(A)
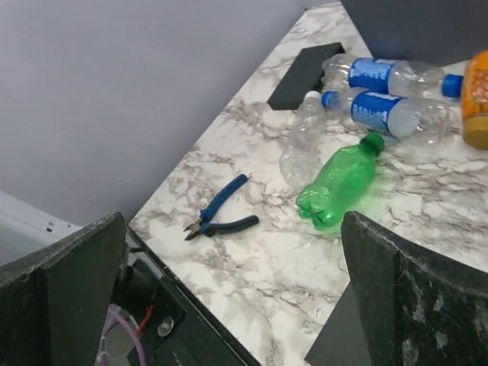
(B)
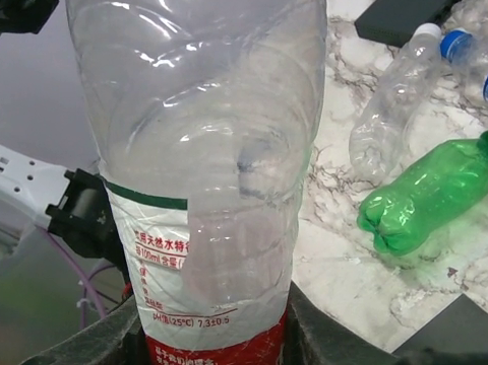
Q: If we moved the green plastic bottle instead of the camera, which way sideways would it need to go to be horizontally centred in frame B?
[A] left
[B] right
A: [A]
